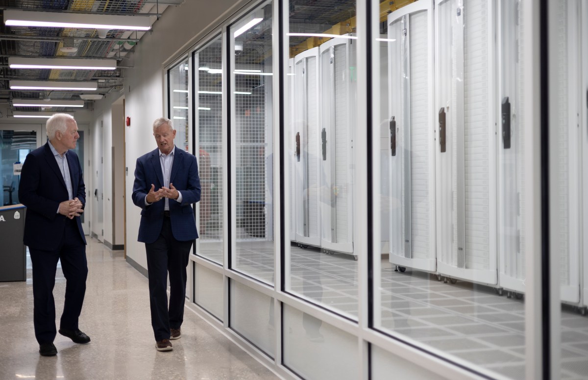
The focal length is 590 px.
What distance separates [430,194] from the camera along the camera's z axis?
2812mm

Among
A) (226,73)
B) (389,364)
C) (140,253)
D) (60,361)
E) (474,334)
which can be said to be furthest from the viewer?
(140,253)

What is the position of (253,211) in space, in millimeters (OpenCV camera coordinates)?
(-314, 164, 4613)

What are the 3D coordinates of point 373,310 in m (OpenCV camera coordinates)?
(0.38, 0.58, 2.87)

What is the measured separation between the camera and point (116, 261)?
1016cm

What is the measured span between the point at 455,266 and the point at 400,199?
0.43 metres

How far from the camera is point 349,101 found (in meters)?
3.13

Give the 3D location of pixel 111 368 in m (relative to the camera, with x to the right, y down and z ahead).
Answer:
(-1.22, 1.19, 3.96)

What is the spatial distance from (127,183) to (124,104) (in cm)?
157

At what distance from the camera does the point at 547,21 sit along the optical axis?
1.83 meters

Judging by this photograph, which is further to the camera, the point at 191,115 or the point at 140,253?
the point at 140,253

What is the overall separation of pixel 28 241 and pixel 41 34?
4654 millimetres

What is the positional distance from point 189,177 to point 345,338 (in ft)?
6.59

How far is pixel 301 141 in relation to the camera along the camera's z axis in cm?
374

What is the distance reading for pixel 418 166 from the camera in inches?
113

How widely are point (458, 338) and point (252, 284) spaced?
7.52 feet

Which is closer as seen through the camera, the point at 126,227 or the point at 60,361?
the point at 60,361

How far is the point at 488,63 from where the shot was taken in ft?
8.33

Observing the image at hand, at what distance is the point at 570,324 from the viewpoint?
1.84 m

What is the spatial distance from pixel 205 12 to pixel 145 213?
7.17 feet

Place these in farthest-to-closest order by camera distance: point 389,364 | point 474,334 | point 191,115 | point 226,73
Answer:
point 191,115, point 226,73, point 389,364, point 474,334

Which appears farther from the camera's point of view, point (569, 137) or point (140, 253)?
point (140, 253)

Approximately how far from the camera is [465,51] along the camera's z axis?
2.86m
